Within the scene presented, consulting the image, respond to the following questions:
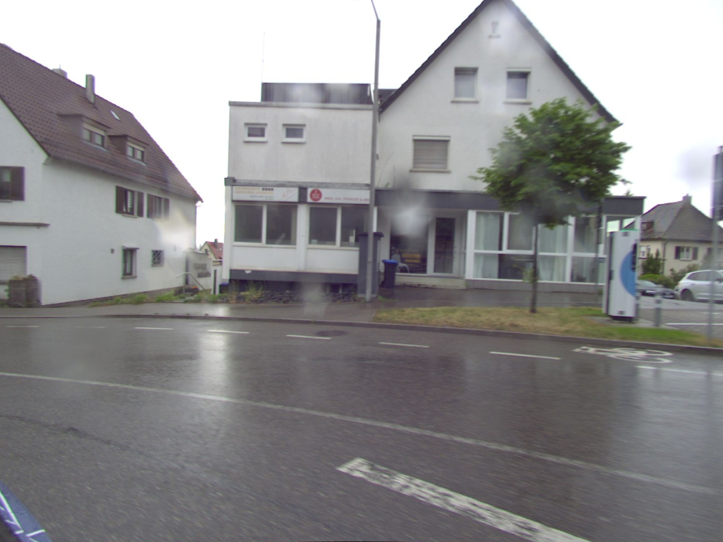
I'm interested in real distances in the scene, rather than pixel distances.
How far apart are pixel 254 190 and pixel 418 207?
5869 mm

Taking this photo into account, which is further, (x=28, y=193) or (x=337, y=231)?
(x=28, y=193)

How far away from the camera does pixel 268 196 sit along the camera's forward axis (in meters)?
16.1

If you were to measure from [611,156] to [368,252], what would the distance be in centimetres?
695

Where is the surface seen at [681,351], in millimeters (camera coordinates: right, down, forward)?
(4920, 1204, 6989)

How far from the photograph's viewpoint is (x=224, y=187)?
16.4 m

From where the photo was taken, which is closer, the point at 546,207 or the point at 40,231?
the point at 546,207

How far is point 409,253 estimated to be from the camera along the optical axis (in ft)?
59.4

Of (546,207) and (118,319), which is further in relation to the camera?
(118,319)

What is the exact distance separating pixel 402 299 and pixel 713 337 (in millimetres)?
7792

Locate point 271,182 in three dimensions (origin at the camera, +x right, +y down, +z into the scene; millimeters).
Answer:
(-3304, -3179, 16520)

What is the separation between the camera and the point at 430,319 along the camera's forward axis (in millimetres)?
9877

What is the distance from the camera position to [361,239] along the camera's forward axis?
16.2 m

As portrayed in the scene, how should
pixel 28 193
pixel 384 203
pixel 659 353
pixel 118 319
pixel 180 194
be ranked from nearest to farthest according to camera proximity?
pixel 659 353, pixel 118 319, pixel 384 203, pixel 28 193, pixel 180 194

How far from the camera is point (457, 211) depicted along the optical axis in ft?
55.1

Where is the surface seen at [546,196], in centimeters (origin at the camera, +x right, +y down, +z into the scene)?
(373, -146, 914)

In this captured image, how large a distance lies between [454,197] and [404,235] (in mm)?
8331

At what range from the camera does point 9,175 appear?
59.1 feet

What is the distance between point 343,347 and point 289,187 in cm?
588

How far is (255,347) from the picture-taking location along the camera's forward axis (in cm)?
1638

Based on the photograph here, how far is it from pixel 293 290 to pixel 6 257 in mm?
11916

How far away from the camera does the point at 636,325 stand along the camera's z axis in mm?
8309

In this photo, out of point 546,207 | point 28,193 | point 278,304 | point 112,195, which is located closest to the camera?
point 546,207
